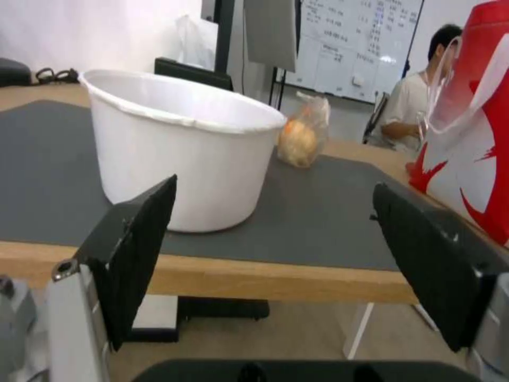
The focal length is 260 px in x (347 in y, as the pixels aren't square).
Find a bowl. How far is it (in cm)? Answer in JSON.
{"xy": [180, 154], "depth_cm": 23.3}
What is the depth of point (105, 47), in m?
0.744
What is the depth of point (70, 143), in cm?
38.8
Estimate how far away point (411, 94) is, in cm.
194.6
